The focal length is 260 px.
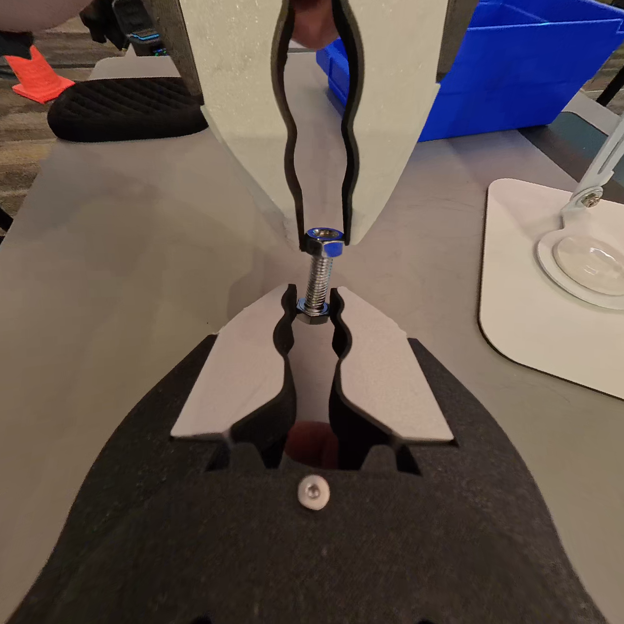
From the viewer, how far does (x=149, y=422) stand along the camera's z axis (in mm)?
64

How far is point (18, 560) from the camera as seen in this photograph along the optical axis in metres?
0.122

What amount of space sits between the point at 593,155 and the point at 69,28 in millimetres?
4335

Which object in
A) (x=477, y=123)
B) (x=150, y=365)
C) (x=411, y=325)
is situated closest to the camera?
(x=150, y=365)

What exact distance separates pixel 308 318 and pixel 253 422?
0.217 ft

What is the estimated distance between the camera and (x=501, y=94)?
299mm

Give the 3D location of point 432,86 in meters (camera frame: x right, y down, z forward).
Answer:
(0.035, -0.065, 0.076)

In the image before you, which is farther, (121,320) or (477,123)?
(477,123)

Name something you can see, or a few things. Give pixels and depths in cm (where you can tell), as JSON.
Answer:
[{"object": "metal bracket", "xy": [604, 175], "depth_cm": 22.9}, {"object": "grey worktop", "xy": [135, 236], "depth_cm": 23.1}, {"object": "clear lens", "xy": [594, 270]}, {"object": "bolt", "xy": [317, 280], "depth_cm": 11.7}]

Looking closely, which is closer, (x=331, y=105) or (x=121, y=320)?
(x=121, y=320)

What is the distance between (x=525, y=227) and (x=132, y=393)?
1.156ft

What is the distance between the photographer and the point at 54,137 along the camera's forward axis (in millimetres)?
1596

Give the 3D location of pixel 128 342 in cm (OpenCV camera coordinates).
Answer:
(-12.6, 2.1, 18.0)

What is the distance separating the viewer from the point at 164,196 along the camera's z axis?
0.852 ft

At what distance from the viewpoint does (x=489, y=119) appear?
0.326 metres

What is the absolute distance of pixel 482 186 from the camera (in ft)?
0.939

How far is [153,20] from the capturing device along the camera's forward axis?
0.220 feet

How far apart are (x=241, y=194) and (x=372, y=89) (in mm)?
217
